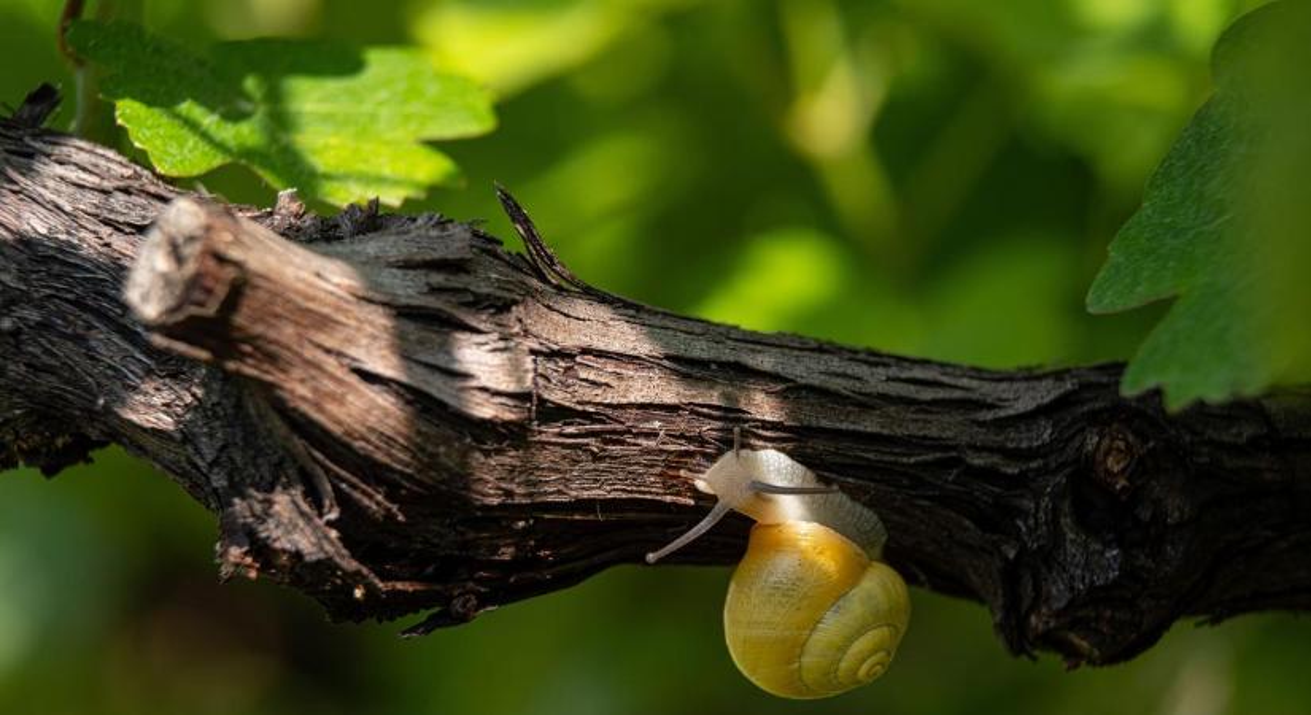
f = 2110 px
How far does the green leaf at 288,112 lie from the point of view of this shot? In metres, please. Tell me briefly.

The z-distance from the camera to the green leaf at 288,112 is 0.238 meters.

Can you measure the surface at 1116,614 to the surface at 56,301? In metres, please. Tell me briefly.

Going straight from the surface at 1116,614 to the surface at 56,301 covers 0.110 meters.

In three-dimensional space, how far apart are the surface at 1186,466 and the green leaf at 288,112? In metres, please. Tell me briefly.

The straight-line distance between the surface at 1186,466 and the green leaf at 288,112 is 0.106 meters.

